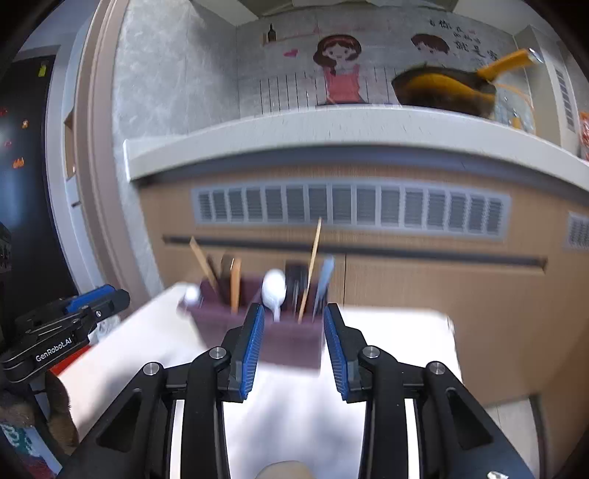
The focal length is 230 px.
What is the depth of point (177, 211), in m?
0.451
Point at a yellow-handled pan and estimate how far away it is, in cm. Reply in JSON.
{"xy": [432, 87], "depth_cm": 33.4}
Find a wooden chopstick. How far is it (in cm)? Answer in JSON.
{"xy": [195, 247], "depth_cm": 33.6}
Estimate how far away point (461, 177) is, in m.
0.256
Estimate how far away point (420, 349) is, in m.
0.279
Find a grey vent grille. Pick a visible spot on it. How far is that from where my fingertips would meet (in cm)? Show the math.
Where the fingertips would meet: at (294, 312), depth ≈ 12.9 cm
Grey vent grille: at (371, 203), depth ≈ 32.1 cm
Ahead = object depth - fingertip depth = 32.1 - 12.9 = 19.2 cm
Right of the fingertips ≈ 11.6 cm
Down from the fingertips ≈ -10.6 cm
Total distance = √(ahead² + right² + down²) = √(19.2² + 11.6² + (-10.6)²) = 24.8 cm
